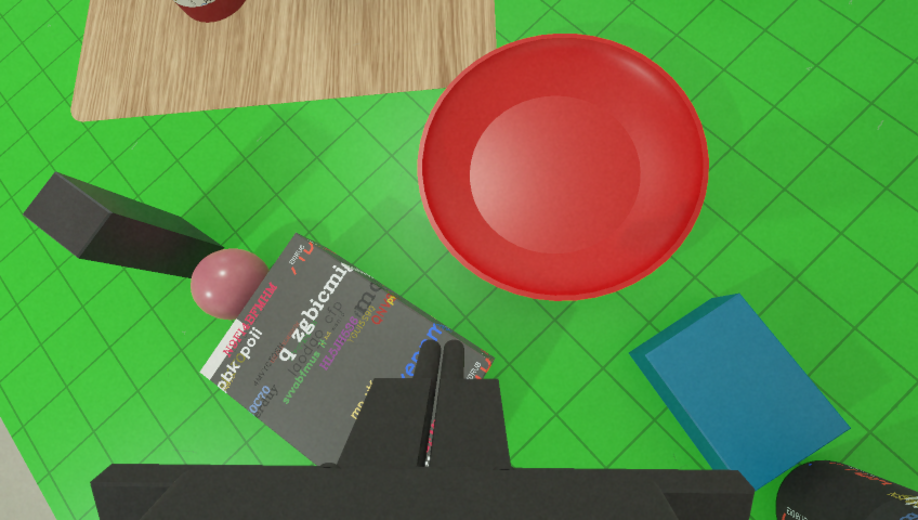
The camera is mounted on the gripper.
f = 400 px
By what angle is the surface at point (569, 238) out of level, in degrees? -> roughly 0°
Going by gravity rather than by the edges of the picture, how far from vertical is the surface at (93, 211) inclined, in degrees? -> roughly 90°
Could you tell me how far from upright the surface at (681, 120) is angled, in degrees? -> roughly 45°
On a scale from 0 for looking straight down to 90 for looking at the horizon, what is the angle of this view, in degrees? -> roughly 13°
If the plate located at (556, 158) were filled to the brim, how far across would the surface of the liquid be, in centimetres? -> roughly 16 centimeters
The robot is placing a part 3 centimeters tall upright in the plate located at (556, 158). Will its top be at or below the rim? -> no
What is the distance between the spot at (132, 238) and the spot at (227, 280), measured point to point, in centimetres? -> roughly 5 centimeters
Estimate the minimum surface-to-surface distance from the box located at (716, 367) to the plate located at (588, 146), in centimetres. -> roughly 3 centimeters
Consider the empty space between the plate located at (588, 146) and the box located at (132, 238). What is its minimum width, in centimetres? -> roughly 14 centimeters
